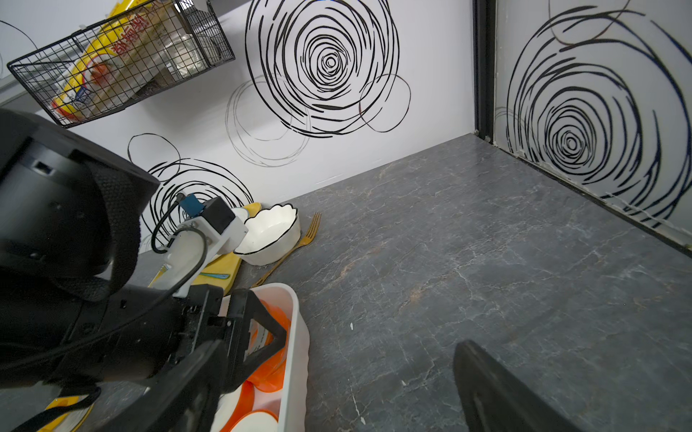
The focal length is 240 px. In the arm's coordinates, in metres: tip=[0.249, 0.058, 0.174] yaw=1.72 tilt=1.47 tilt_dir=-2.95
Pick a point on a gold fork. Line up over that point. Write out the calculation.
Gold fork: at (306, 240)
Spot straight below the gripper: below the image
Gap right in the image: about -0.133 m
Gap up in the image: about 0.311 m
Image right, in the arm's axes = (cos(yaw), sin(yaw)) = (cos(1.72), sin(1.72)) = (-0.149, 0.989)
Image up, in the arm's axes = (-sin(yaw), cos(yaw)) = (-0.989, -0.149)
Move = gap right * image right + gap up * image up = -0.133 * (-0.149, 0.989) + 0.311 * (-0.989, -0.149) = (-0.288, -0.178) m
Goal = tip + move = (0.249, 0.058) + (-0.288, -0.178) = (-0.039, -0.120) m
Distance to move = sqrt((-0.288)^2 + (-0.178)^2) = 0.339 m
Lined up to begin with (within 0.02 m)? 0.339 >= 0.02, so no
